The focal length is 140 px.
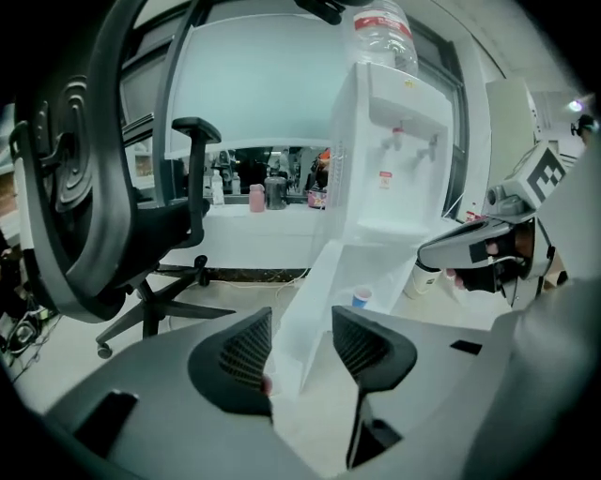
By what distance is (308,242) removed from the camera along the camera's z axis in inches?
26.88

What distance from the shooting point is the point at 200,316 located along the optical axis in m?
0.40

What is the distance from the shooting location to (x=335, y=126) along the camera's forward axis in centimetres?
37.3

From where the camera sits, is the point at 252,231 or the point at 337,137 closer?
the point at 337,137

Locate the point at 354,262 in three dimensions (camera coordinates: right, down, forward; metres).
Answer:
(0.192, 0.084, 0.487)

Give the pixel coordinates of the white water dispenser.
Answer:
(394, 158)

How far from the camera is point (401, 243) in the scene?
1.066 ft

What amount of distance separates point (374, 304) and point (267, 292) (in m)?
0.50

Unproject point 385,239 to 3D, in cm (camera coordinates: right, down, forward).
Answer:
(20.6, 0.0, 31.6)

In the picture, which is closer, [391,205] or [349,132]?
[349,132]

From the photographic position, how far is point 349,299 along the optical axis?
55.1cm

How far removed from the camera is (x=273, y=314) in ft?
1.85

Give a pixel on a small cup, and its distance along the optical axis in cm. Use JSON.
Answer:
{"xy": [362, 298], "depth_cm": 47.2}

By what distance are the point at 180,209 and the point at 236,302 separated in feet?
1.58

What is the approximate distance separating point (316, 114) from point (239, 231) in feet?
2.77

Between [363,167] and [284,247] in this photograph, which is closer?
[363,167]

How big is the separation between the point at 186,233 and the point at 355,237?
436 millimetres

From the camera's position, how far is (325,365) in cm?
39.6

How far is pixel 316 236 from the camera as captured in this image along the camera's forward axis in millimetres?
673

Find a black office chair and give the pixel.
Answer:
[84,216]
